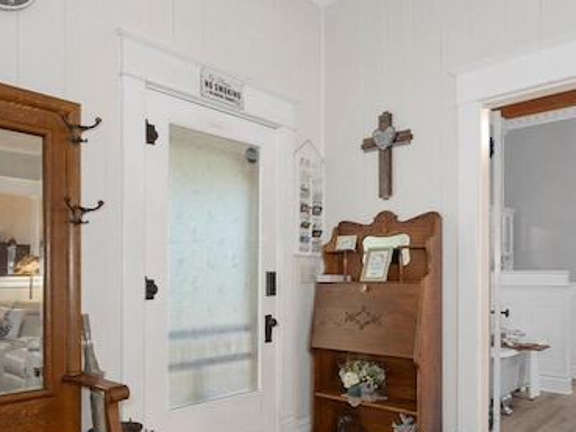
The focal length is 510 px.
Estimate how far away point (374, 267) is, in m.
3.141
